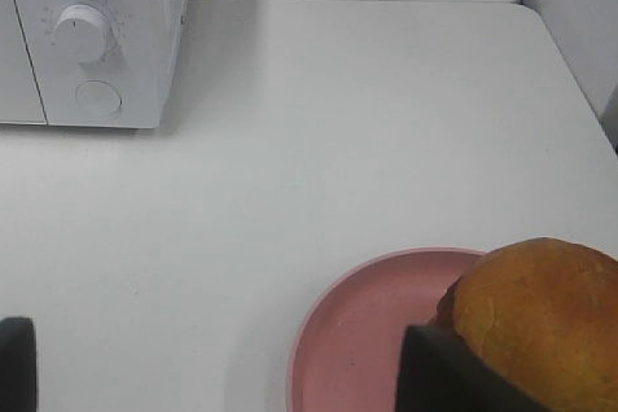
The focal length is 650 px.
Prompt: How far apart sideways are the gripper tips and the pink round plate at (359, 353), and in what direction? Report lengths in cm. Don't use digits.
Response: nine centimetres to the right

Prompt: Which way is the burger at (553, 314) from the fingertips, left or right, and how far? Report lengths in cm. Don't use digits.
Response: fifteen centimetres to the right

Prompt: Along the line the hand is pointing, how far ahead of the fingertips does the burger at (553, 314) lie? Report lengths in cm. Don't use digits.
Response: fourteen centimetres

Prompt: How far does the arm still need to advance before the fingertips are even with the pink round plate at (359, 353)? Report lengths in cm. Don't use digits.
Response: twenty-three centimetres

